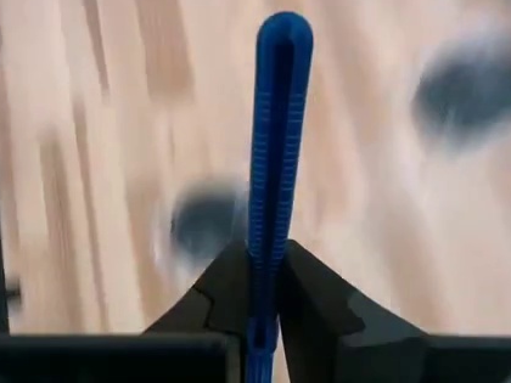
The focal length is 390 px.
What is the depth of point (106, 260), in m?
0.387
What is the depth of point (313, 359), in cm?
7.0
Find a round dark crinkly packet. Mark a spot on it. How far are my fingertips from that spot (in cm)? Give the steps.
Where the fingertips would meet: pixel (263, 255), depth ≈ 10.9 cm
Round dark crinkly packet: pixel (472, 94), depth ≈ 35.2 cm
Ahead = object depth - fingertip depth = 35.2 - 10.9 = 24.3 cm
Right of the fingertips ≈ 21.2 cm
Down from the fingertips ≈ -10.4 cm
Total distance = sqrt(ahead^2 + right^2 + down^2) = sqrt(24.3^2 + 21.2^2 + (-10.4)^2) = 33.9 cm
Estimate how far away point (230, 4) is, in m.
0.416
